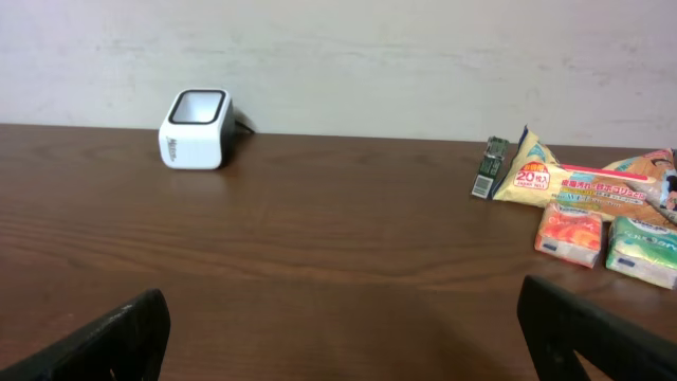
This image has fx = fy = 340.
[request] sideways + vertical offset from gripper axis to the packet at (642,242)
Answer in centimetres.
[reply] Go 29.8 centimetres right and 11.4 centimetres down.
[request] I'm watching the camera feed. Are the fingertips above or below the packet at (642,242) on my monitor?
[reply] The fingertips appear below the packet at (642,242) in the photo.
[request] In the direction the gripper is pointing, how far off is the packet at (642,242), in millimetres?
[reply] About 210 millimetres, forward only.
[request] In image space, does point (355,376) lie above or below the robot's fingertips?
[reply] In the image, point (355,376) is below the robot's fingertips.
